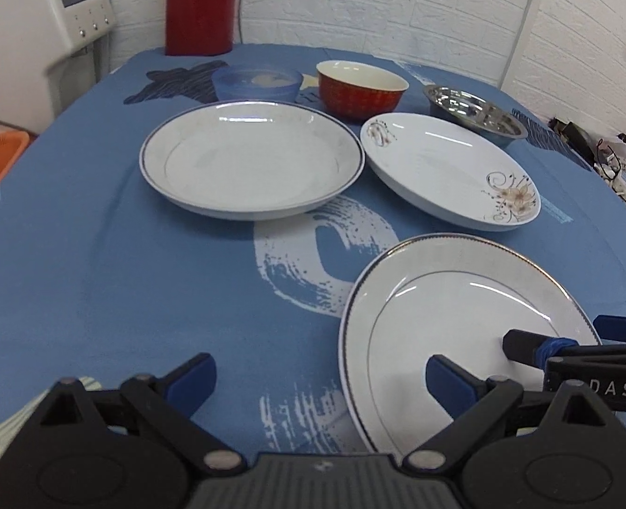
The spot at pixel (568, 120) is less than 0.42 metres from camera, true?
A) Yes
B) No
B
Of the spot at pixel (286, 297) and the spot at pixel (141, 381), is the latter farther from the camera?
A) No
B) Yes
A
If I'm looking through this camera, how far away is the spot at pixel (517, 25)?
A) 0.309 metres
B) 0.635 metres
B
